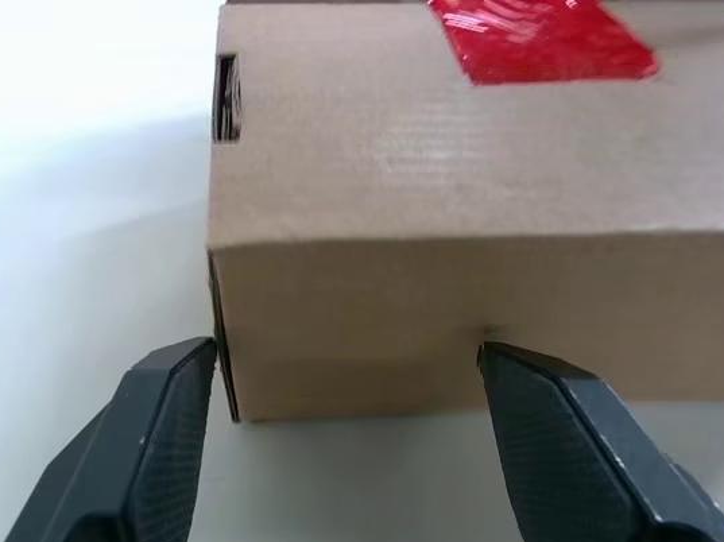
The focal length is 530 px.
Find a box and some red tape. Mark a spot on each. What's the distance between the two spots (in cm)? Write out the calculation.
Box: pixel (406, 209), depth ≈ 8.4 cm
Red tape: pixel (507, 41), depth ≈ 12.1 cm
Offset in the image plane ≈ 5.7 cm
Depth offset = 12.1 - 8.4 = 3.7 cm
Distance = sqrt(offset in the image plane^2 + depth offset^2) = sqrt(5.7^2 + 3.7^2) = 6.8 cm
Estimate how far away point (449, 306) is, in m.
0.092
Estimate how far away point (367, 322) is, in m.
0.094
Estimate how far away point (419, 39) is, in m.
0.121
